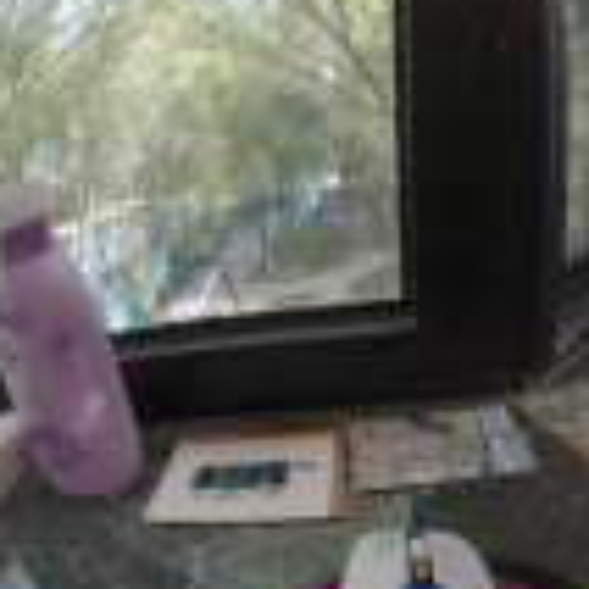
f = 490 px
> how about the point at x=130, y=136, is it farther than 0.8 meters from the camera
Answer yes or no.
no
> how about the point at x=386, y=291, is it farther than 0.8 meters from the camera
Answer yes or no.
no
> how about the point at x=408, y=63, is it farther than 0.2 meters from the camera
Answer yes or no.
yes
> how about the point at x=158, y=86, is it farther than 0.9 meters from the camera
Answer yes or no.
no
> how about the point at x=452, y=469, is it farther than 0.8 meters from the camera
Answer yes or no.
no
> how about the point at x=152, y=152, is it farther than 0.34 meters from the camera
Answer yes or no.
yes
